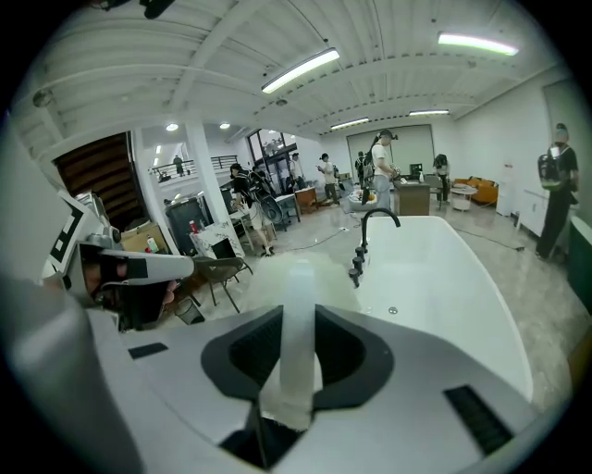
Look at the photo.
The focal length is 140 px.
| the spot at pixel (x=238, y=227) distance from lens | 9.0 ft |
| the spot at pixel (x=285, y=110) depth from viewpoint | 8.9 ft |
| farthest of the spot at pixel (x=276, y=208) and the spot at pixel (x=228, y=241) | the spot at pixel (x=276, y=208) |
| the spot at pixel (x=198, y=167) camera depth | 5.9 ft |
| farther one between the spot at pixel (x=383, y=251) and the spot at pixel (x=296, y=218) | the spot at pixel (x=296, y=218) |
